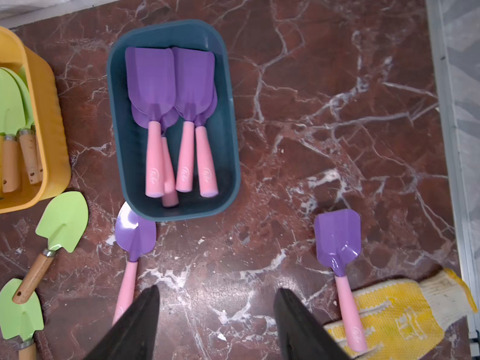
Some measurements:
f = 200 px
The glove would linger in the frame longest under a pan in which direction, left or right?
Answer: Right.
Compared with the spot now at the image centre, does the purple shovel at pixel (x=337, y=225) slip out of the picture later or earlier when the camera turns left?
Answer: Earlier.
If y increases upward from the bottom of the image, is the y of the glove minus the y of the purple shovel negative or positive?
Answer: Negative.
